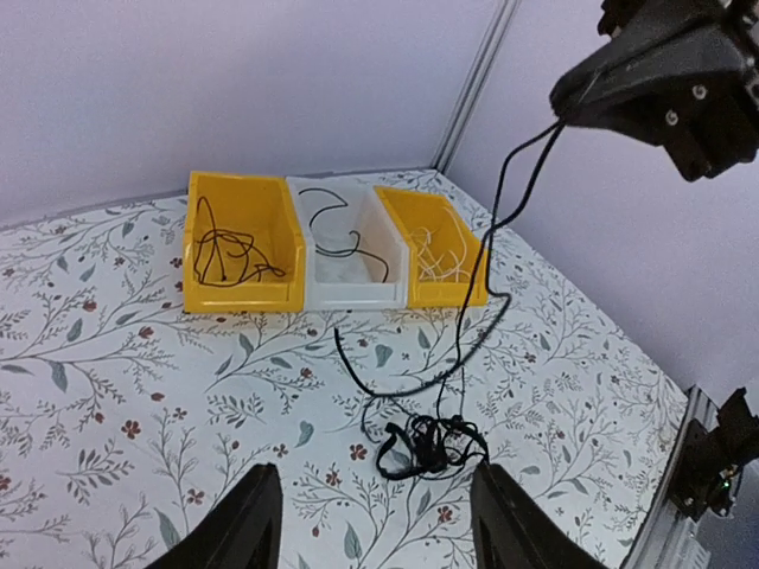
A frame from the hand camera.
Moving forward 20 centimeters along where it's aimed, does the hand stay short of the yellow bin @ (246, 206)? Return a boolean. true
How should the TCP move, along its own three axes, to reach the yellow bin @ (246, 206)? left by 16.5 centimeters, down by 4.0 centimeters, forward by 41.4 centimeters
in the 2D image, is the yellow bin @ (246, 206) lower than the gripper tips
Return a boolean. false
